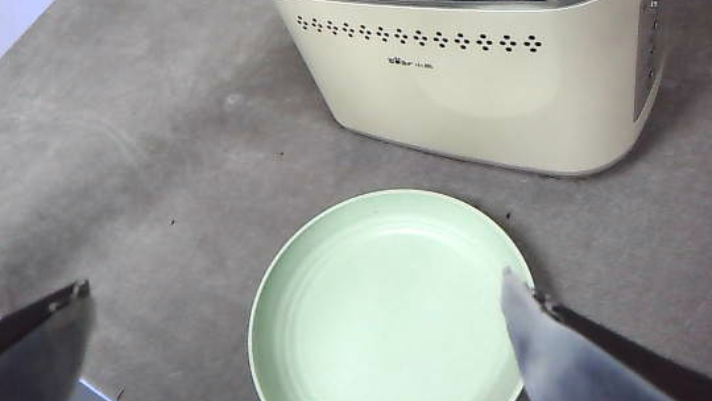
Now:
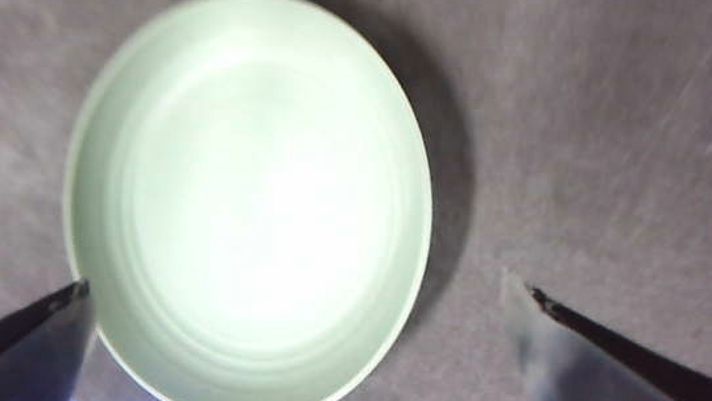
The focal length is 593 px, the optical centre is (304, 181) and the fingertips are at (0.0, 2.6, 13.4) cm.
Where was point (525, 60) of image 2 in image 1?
[601, 272]
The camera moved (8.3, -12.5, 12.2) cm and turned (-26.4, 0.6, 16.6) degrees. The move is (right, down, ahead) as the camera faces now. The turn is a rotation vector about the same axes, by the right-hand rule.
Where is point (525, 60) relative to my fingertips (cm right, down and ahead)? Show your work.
Same point in image 1: (601, 272)
Lens distortion: small
Corrected for the turn = (601, 272) rotated by (26.4, -0.6, -16.6) degrees = (587, -101)
Shift in y = -101 - 60 = -161 px
Pixels from centre = -101 - 181 = -282 px
Depth = (focal length * move down - pixels from centre * move ahead) / shift = (593 * (-12.5) - (-282) * 12.2) / (-161) = (-7412.5 - (-3440.4)) / (-161) = -3972.1 / (-161) = 24.7 cm
Right of the camera = (x - centre x) * depth / focal length = (525 - 304) * 24.7 / 593 = 9.2 cm
Down from the camera = (y - centre y) * depth / focal length = (60 - 181) * 24.7 / 593 = -5.0 cm
From the fingertips = (right, down, depth) - fingertips = (9.2, -5.0, 24.7) - (0.0, 2.6, 13.4) = (9.2, -7.6, 11.3) cm
Would the fingertips close on that exact spot? no
